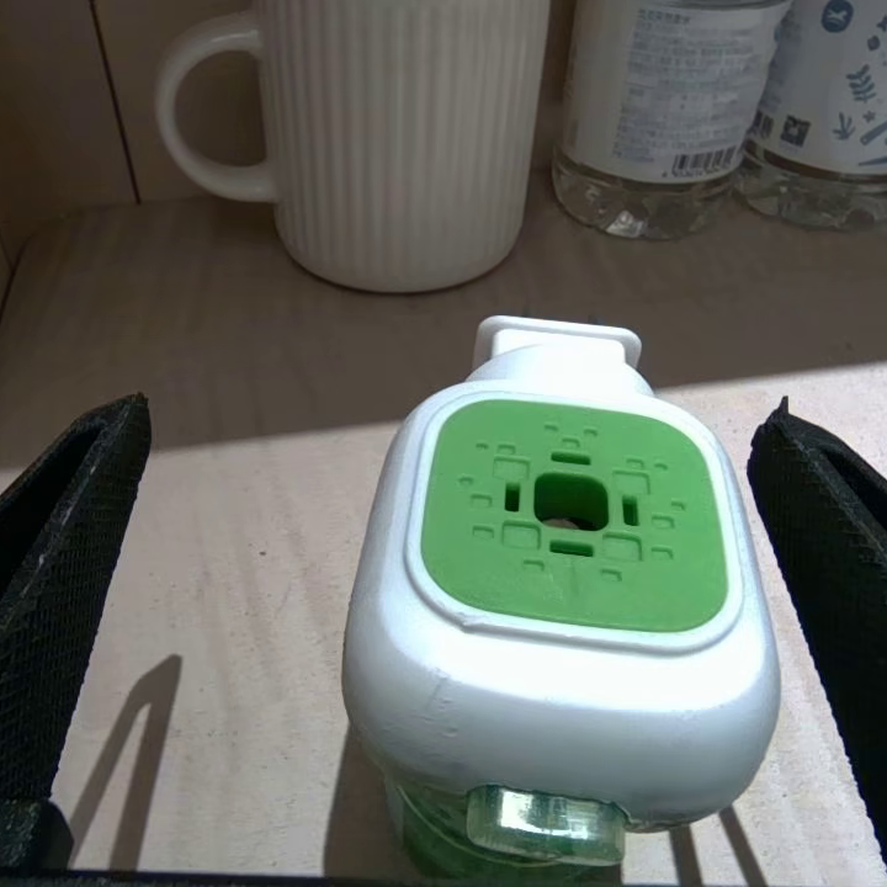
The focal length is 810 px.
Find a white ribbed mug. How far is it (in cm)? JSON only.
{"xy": [399, 78], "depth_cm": 22.8}
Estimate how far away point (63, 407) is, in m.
0.240
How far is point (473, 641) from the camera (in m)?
0.086
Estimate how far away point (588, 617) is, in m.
0.085
